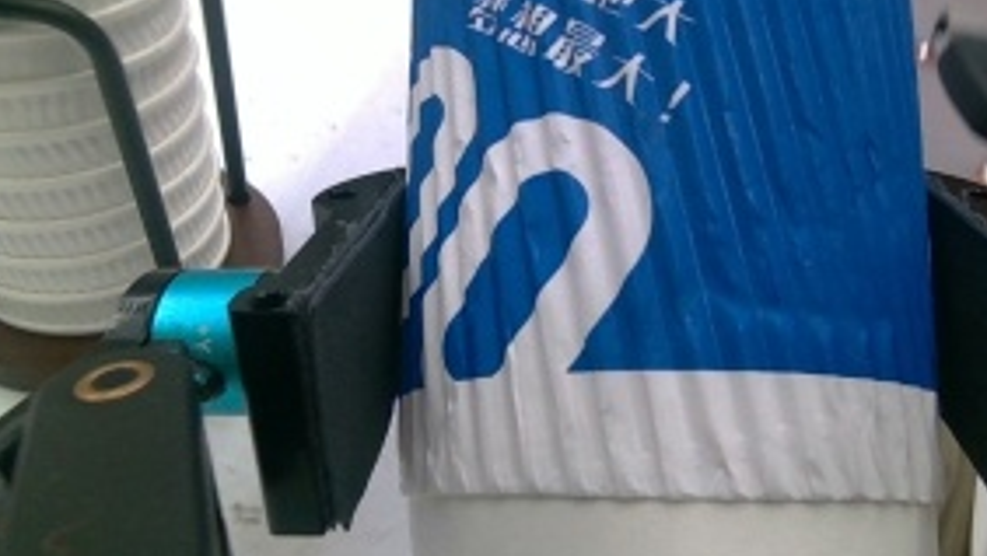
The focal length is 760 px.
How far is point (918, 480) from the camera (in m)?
0.072
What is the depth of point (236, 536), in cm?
21.1
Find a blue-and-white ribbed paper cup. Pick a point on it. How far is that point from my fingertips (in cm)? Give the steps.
Where the fingertips would meet: pixel (649, 263), depth ≈ 11.4 cm
Blue-and-white ribbed paper cup: pixel (670, 400), depth ≈ 6.8 cm
Forward = object depth - fingertip depth = 6.8 - 11.4 = -4.6 cm
Right of the fingertips ≈ -0.2 cm
Down from the fingertips ≈ 0.9 cm
Distance = √(forward² + right² + down²) = √((-4.6)² + (-0.2)² + 0.9²) = 4.7 cm
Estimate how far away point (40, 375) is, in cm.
22.7
